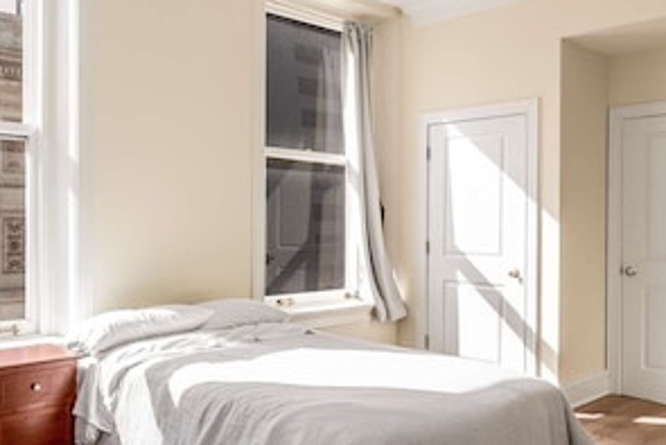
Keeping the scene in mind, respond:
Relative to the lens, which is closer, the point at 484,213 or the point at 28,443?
the point at 28,443

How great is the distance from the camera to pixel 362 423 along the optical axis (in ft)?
7.17

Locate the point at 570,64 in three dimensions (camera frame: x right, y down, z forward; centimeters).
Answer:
(152, -105, 487)

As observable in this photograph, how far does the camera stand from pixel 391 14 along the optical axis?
17.7 ft

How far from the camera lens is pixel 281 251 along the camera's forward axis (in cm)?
478

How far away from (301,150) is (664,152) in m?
2.48

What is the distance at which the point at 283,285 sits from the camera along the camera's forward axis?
4815 mm

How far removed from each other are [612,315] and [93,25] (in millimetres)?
4121

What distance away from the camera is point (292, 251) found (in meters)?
4.89

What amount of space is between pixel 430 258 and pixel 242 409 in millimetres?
3138

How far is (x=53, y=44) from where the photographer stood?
3408 millimetres

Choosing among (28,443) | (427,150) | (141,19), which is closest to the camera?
(28,443)

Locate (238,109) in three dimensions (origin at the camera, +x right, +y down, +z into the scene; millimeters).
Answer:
(-610, -711, 4229)

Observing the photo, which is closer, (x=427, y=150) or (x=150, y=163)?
(x=150, y=163)

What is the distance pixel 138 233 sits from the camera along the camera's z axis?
3642 mm

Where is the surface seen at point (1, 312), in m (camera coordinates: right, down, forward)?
(-1.72, 0.47, 3.28)

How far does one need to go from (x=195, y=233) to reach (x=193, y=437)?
1665 millimetres

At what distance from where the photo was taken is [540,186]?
15.8 feet

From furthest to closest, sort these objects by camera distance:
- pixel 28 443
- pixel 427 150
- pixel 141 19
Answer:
pixel 427 150 > pixel 141 19 > pixel 28 443

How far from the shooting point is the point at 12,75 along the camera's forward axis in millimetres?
3314

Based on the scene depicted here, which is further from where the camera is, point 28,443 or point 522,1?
point 522,1

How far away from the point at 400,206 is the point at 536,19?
5.29 feet

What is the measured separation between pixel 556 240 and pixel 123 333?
2.94 m
